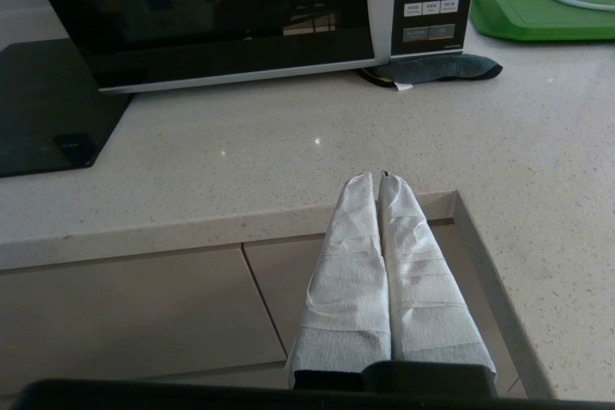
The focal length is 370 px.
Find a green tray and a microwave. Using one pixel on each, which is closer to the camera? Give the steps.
Green tray: at (525, 20), depth ≈ 57.4 cm
Microwave: at (155, 44), depth ≈ 43.7 cm
Compare the depths: 43.7 < 57.4
Answer: microwave
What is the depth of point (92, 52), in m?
0.434
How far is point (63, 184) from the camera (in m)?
0.393
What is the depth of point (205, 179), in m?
0.382
